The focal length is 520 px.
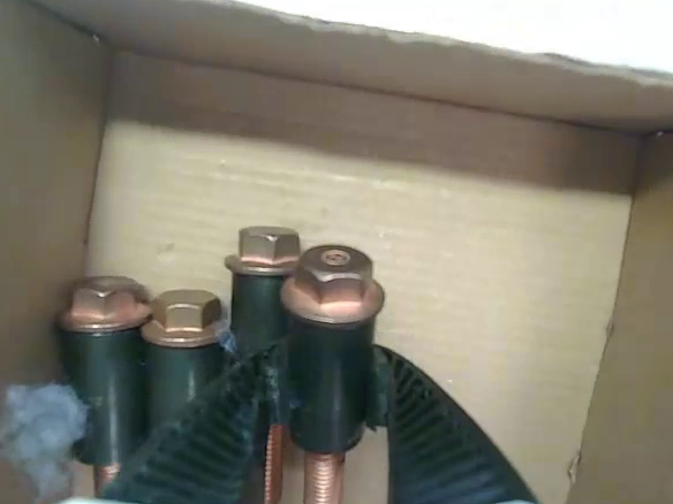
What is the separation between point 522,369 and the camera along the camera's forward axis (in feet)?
0.47

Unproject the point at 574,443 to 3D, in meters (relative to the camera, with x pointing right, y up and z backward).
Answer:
(0.069, -0.055, -0.147)

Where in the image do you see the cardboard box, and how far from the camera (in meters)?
[353,230], 0.139 meters

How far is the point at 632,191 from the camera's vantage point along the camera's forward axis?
13.7cm

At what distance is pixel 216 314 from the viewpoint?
127 millimetres

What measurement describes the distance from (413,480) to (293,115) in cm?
9.2

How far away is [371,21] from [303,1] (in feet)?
0.04

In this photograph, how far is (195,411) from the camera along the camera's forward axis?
0.09 m

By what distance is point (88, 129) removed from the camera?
0.12 m

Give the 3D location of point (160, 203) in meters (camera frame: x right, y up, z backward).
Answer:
(-0.046, 0.013, -0.137)

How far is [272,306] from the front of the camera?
0.403 feet

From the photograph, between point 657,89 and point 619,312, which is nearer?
point 657,89

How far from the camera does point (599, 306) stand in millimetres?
142

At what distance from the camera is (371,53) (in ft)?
0.32

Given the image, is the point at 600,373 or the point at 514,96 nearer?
the point at 514,96

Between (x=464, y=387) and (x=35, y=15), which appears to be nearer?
(x=35, y=15)

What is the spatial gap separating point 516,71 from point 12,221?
98mm
